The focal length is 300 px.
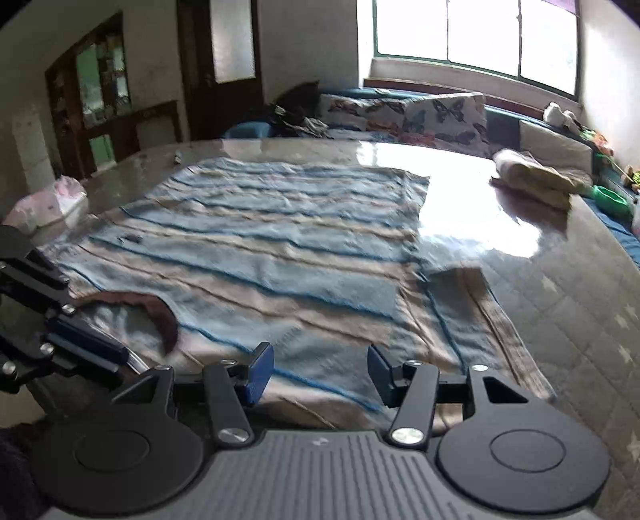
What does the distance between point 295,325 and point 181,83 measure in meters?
3.029

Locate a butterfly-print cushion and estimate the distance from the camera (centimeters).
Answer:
[440, 115], 160.4 centimeters

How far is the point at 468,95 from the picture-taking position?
149.7 cm

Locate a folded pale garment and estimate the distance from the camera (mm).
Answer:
(536, 176), 379 mm

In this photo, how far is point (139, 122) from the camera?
2189 mm

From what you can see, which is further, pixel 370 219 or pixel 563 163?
pixel 563 163

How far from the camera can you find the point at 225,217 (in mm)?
357

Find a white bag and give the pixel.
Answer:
(44, 208)

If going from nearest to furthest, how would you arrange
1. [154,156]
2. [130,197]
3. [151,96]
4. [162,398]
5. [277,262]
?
[162,398] → [277,262] → [130,197] → [154,156] → [151,96]

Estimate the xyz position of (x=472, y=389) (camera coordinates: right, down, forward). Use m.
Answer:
(0.045, 0.033, 0.075)

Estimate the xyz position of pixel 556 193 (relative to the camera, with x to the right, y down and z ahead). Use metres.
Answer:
(0.399, -0.140, 0.369)

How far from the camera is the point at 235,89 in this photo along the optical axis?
2.282m

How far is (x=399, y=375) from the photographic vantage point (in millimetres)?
97

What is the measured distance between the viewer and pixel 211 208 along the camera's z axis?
0.379 metres

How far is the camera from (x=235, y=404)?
7.0cm

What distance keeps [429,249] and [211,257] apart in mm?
214

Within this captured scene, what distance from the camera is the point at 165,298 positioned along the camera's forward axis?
0.749ft

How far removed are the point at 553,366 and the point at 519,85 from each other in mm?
2921

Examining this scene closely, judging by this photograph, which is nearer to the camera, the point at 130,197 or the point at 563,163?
the point at 130,197

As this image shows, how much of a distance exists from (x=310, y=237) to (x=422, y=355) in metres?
0.167
